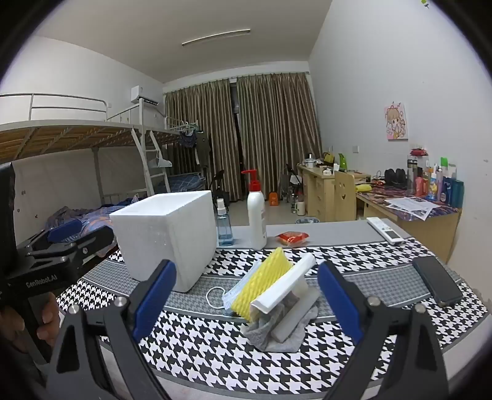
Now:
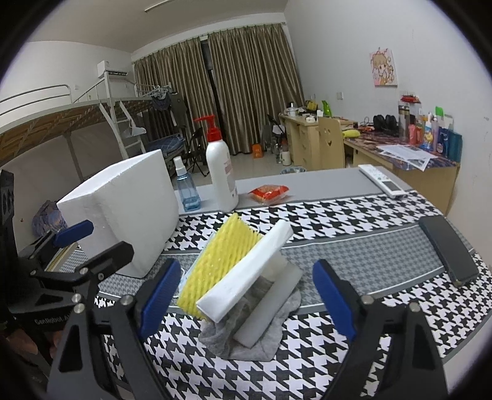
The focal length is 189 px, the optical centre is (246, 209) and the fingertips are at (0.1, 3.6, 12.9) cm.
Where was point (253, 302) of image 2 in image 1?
[285, 310]
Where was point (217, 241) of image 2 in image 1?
[266, 264]
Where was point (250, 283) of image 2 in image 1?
[286, 293]
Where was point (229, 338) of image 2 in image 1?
[268, 333]
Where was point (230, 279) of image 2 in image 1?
[272, 290]
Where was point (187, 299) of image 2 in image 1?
[241, 302]
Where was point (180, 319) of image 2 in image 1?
[222, 324]
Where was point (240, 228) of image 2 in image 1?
[282, 257]
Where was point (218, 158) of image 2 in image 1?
[257, 206]
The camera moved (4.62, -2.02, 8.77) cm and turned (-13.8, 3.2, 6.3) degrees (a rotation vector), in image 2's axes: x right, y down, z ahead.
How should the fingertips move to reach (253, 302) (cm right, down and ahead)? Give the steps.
Same point in image 1: (285, 310)
Lens distortion: too large to triangulate
Depth by eye ≈ 17.7 cm
Right of the camera ≈ 0.7 cm
Down from the camera ≈ 9.5 cm
Offset = (right, down, depth) - fingertips = (0.7, 9.5, 17.7) - (0.1, 3.6, 12.9) = (0.6, 5.9, 4.8) cm
Between the fingers? no
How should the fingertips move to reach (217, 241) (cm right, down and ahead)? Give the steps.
Same point in image 1: (266, 264)
Lens distortion: small
With the camera's turn undone = (266, 264) rotated by (13.8, -3.2, -6.3) degrees = (258, 215)
Disparity in x = 258 - 217 = 41 px
Pixels from centre = 258 - 246 = 12 px
Depth = (focal length * move right - pixels from centre * move ahead) / disparity = (189 * 4.62 - 12 * 8.77) / 41 = (873.18 - 105.24) / 41 = 767.94 / 41 = 18.7 cm
Right of the camera = (x - centre x) * depth / focal length = (217 - 246) * 18.7 / 189 = -2.9 cm
Down from the camera = (y - centre y) * depth / focal length = (241 - 209) * 18.7 / 189 = 3.2 cm
Offset = (right, down, depth) - fingertips = (-2.9, 3.2, 18.7) - (0.1, 3.6, 12.9) = (-3.0, -0.4, 5.8) cm
Between the fingers? no
